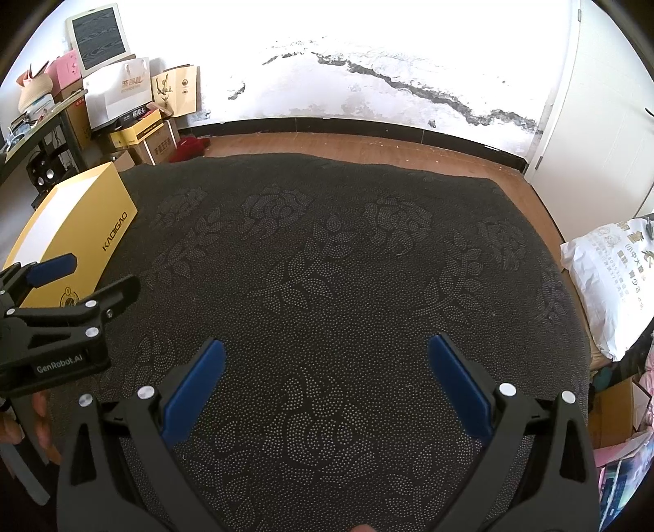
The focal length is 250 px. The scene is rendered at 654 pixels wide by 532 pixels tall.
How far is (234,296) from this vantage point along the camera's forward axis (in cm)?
24.2

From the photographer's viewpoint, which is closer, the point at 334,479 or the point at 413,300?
the point at 334,479

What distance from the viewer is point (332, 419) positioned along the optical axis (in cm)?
17.6

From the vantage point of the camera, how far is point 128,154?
0.925m

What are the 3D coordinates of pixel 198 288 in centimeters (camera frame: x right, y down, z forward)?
(-14.3, 2.2, 24.8)

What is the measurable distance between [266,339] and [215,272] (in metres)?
0.102

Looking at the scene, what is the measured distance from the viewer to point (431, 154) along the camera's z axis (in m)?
1.303

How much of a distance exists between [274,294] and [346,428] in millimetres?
143

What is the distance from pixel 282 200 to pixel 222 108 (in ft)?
4.951

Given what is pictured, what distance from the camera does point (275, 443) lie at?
161mm

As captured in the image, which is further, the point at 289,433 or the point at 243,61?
the point at 243,61

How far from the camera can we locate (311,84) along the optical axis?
1.167 meters

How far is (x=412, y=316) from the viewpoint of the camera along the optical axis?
0.232 metres

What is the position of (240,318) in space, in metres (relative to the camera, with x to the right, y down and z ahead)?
(-0.085, 0.048, 0.229)

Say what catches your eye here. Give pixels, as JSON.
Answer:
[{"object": "box", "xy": [78, 229]}, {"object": "white printed bag", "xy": [613, 278]}]

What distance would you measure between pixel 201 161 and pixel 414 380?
0.495m

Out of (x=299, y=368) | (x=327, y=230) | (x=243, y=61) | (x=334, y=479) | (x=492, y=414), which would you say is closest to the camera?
(x=492, y=414)

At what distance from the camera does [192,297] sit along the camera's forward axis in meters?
0.241
